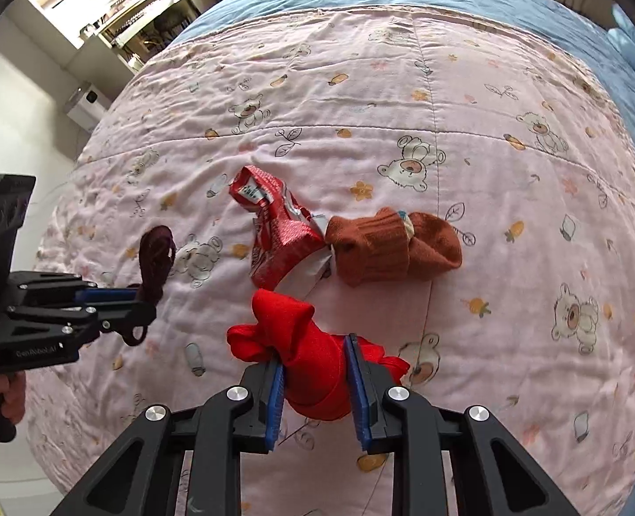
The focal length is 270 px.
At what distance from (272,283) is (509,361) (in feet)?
0.575

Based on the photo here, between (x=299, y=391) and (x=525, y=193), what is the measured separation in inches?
8.72

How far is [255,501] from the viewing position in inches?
5.66

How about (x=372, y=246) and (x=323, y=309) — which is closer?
(x=372, y=246)

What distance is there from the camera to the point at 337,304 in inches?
7.22

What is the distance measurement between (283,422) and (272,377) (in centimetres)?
11.1

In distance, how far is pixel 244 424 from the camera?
62 millimetres

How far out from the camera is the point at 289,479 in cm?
14.7

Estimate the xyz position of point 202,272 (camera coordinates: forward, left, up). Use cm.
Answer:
(21.3, 9.7, -1.1)

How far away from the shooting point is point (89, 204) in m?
0.305

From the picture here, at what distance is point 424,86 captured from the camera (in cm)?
23.0

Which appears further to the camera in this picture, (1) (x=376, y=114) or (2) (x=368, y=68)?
(2) (x=368, y=68)

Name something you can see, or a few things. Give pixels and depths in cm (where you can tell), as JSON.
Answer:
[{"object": "rust-brown sock", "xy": [392, 249], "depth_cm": 14.9}, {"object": "bunched red cloth", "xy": [298, 337], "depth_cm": 9.6}, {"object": "crumpled red snack wrapper", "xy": [278, 231], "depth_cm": 16.2}, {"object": "small white appliance", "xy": [86, 103]}]

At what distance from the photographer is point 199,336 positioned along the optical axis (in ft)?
0.644

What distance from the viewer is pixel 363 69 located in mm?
255

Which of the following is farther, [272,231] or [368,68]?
[368,68]

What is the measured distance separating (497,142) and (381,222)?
16.1 cm

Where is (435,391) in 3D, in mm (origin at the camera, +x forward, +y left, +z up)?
(148, -77, -85)
